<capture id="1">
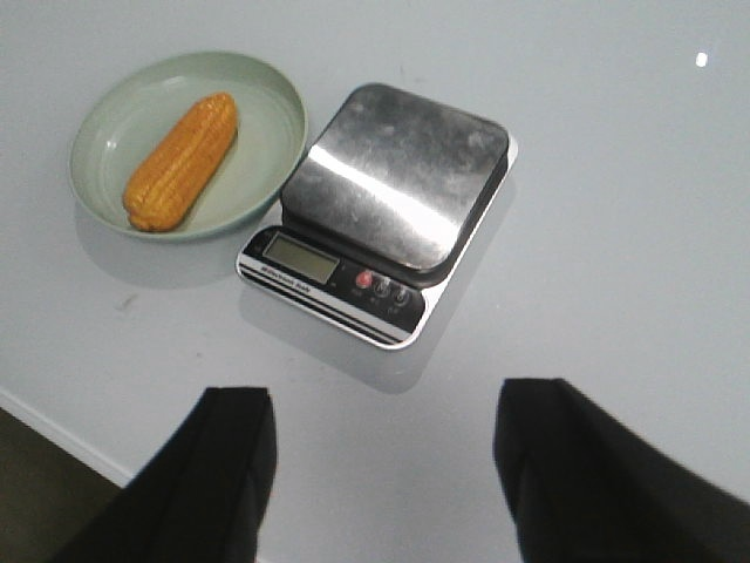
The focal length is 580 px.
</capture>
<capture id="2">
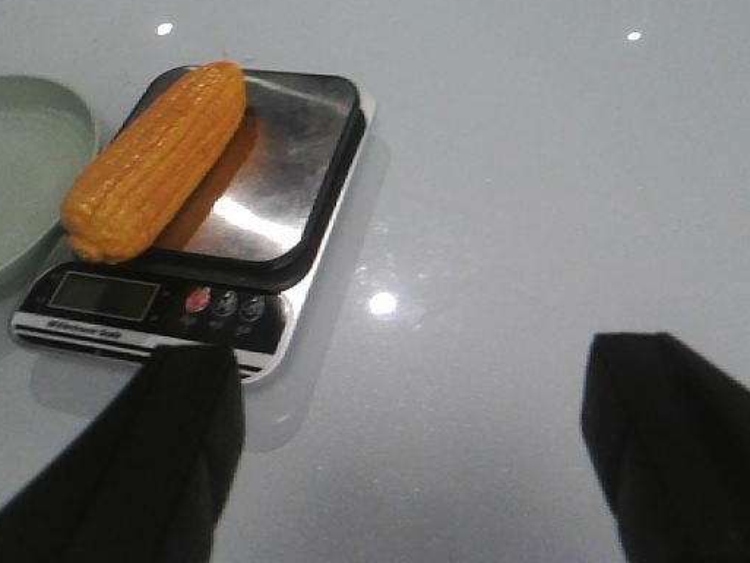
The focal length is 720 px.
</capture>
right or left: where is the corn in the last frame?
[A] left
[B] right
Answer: A
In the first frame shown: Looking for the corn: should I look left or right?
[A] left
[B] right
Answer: A
